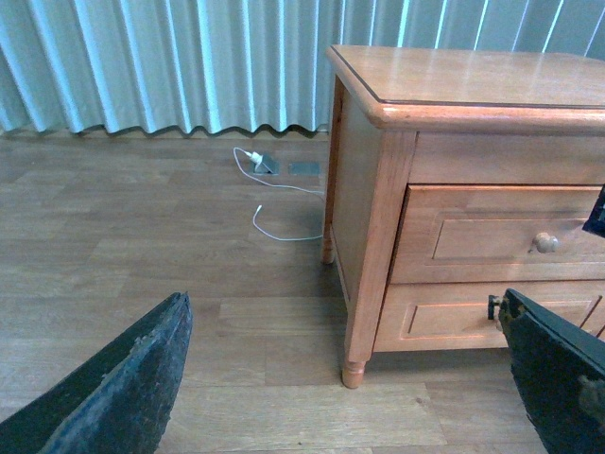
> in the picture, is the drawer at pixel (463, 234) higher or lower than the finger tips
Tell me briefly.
The drawer at pixel (463, 234) is higher in the picture.
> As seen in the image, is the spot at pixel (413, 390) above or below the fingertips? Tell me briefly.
In the image, the spot at pixel (413, 390) is below the fingertips.
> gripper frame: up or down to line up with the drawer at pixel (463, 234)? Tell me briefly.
Shift down.
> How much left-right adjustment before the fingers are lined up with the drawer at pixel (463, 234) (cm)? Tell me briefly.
For the drawer at pixel (463, 234): 20 centimeters to the right.
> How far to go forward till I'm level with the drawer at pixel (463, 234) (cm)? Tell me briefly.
Approx. 33 centimeters.
